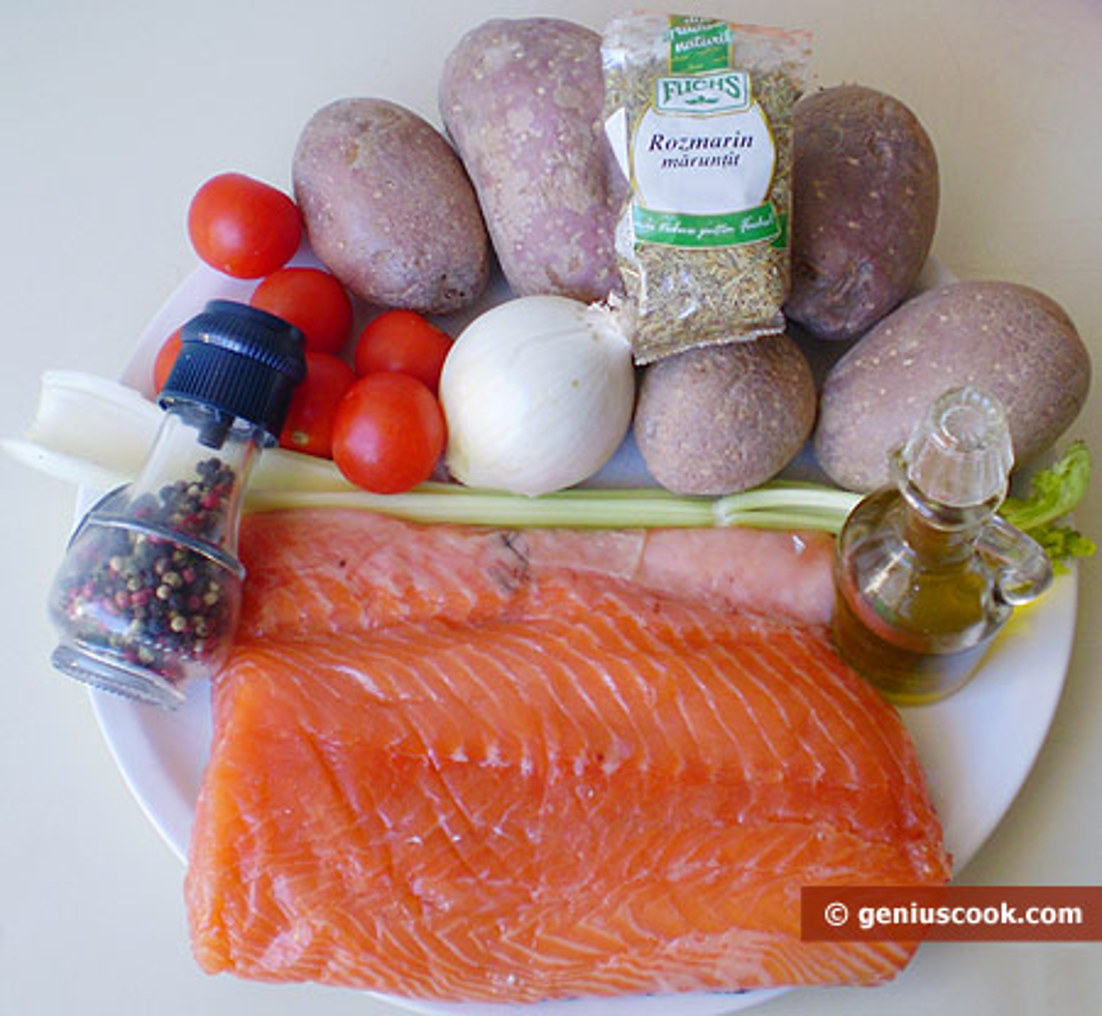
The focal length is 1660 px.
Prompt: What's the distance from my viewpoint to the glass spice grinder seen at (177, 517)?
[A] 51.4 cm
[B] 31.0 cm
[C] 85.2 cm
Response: A

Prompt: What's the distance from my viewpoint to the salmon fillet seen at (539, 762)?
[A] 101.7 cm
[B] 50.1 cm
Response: B

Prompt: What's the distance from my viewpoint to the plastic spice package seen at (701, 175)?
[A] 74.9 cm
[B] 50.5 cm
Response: B

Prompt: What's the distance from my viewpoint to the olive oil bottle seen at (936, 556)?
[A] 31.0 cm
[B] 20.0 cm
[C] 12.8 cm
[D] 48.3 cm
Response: D

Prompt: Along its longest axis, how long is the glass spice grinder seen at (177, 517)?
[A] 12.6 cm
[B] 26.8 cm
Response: A

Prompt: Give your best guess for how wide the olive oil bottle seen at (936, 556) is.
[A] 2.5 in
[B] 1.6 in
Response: A

